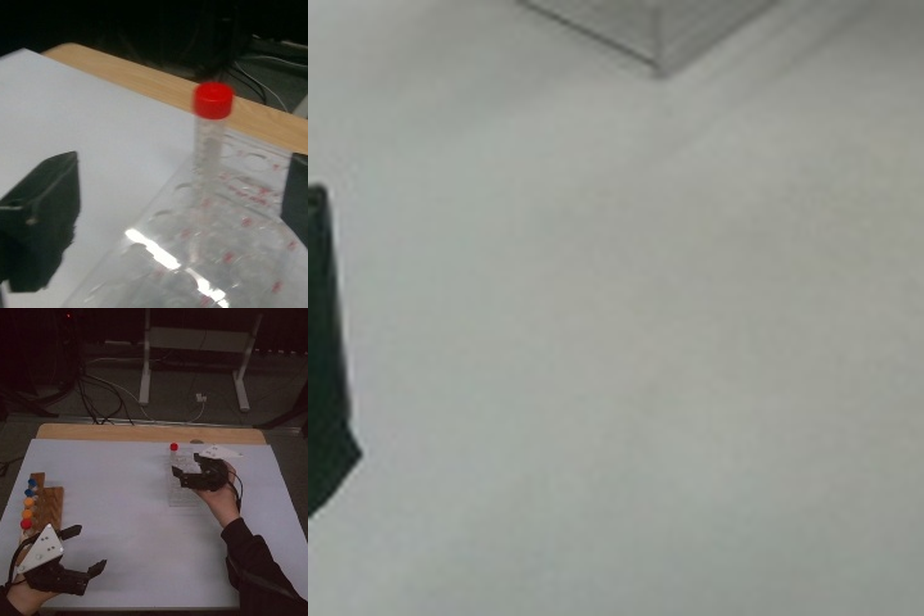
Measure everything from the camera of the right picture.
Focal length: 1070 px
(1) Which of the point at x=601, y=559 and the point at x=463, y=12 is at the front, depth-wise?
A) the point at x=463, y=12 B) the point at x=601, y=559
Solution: B
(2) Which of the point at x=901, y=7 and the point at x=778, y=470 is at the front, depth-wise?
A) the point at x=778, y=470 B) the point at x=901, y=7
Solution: A
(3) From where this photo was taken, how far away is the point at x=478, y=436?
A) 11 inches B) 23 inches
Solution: A
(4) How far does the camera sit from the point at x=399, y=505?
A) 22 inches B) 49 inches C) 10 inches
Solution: C
